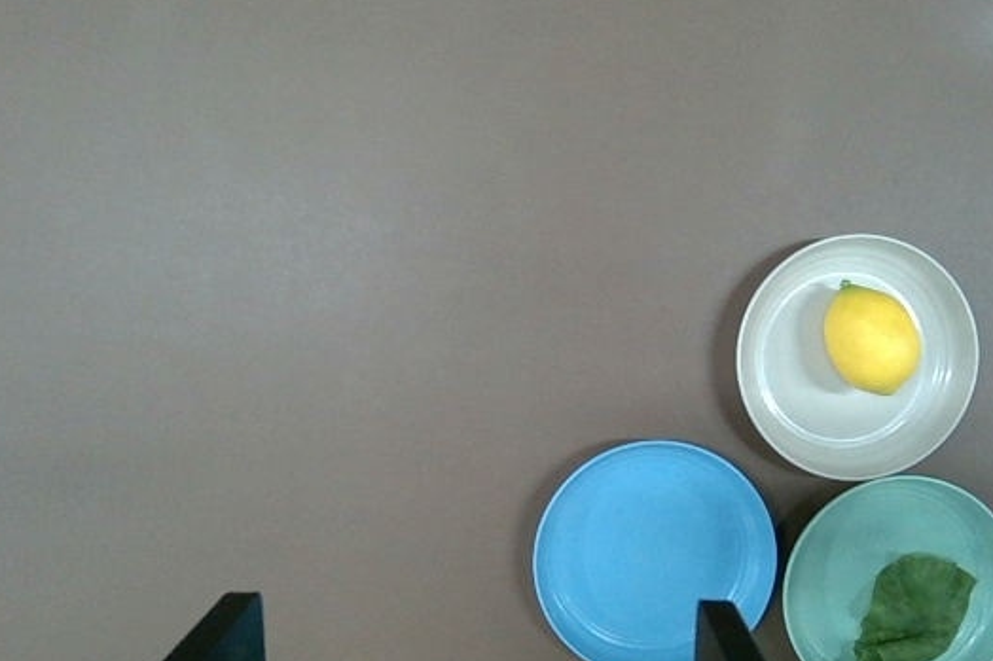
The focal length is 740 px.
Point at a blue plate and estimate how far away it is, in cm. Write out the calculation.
Position in the image: (658, 529)
Edge pixels: (556, 630), (749, 484)
Apparent span = √((749 - 556)² + (630 - 484)²) = 242 px
Physical span ≈ 19.8 cm
Distance = focal length × physical span / apparent span = 740 × 19.8 / 242 = 60.5 cm
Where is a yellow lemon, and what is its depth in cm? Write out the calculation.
Position in the image: (872, 341)
Edge pixels: (825, 317), (918, 363)
Apparent span = √((918 - 825)² + (363 - 317)²) = 104 px
Physical span ≈ 7.6 cm
Distance = focal length × physical span / apparent span = 740 × 7.6 / 104 = 54.1 cm
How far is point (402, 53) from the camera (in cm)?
58.9
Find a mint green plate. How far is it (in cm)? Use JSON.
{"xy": [885, 519], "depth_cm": 61.0}
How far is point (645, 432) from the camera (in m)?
0.611
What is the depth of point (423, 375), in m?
0.604
